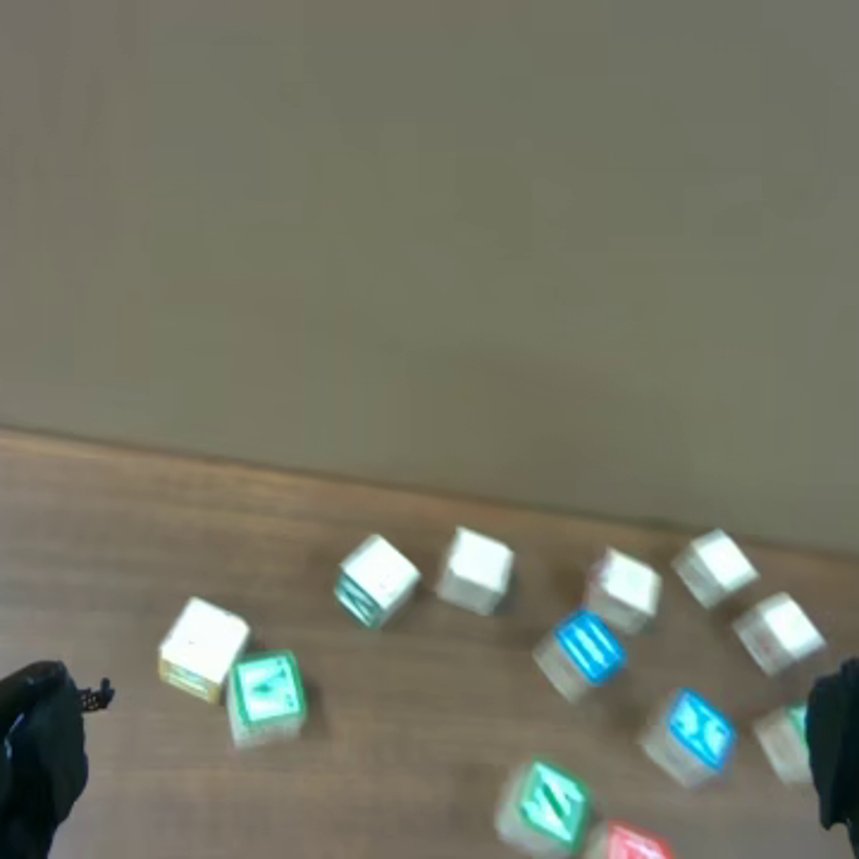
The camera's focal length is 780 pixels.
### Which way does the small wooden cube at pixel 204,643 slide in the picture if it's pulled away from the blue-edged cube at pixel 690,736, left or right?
left

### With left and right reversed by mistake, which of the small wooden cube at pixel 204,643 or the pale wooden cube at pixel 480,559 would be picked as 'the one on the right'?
the small wooden cube

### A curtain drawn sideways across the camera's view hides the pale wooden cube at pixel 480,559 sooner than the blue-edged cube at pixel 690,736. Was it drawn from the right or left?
left

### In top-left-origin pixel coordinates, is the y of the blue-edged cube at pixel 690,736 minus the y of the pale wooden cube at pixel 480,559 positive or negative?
positive

